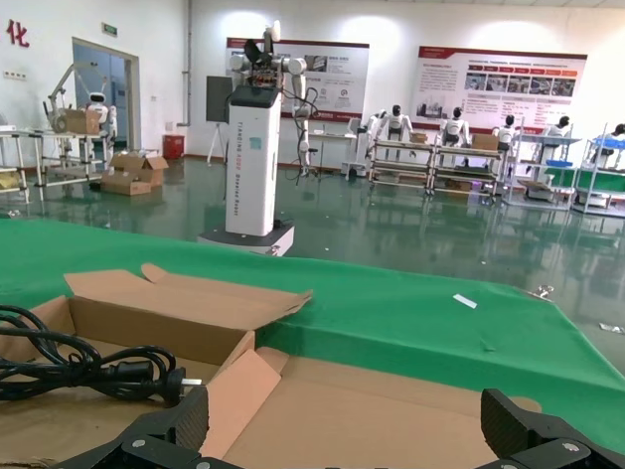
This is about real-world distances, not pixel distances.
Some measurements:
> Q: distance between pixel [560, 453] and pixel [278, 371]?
Around 373 millimeters.
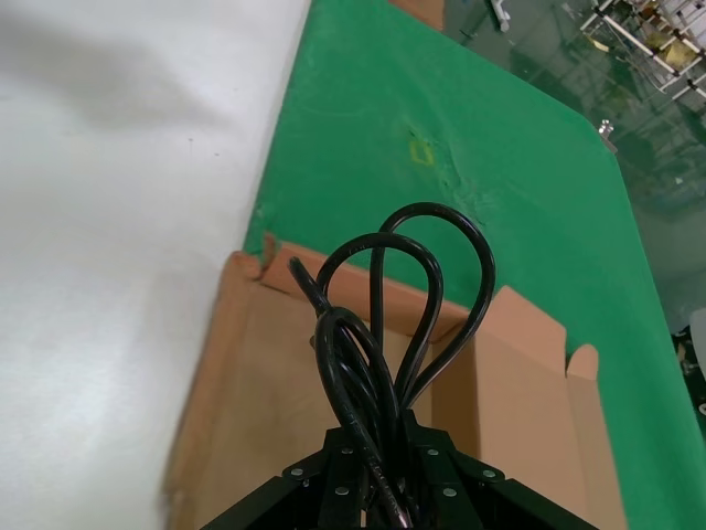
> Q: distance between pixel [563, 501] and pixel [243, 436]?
Around 287 millimeters.
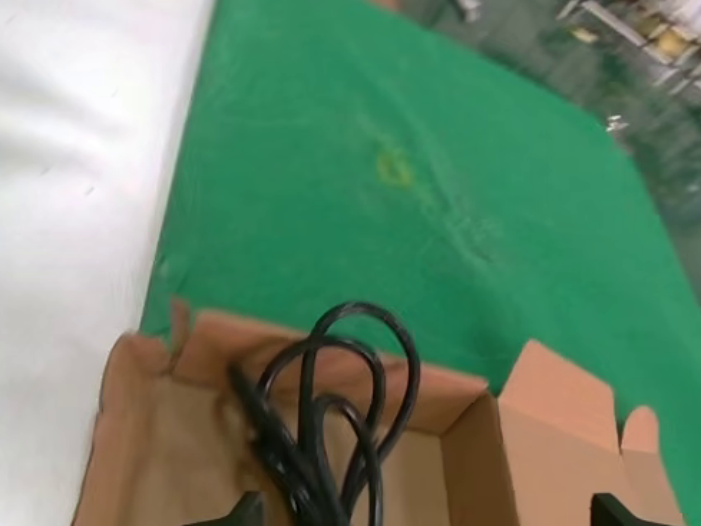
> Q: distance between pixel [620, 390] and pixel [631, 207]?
Around 315 millimeters.
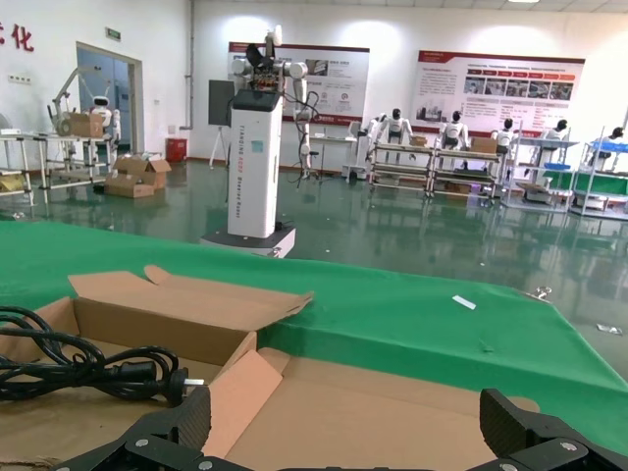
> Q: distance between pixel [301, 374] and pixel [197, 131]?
Around 7261 millimeters.
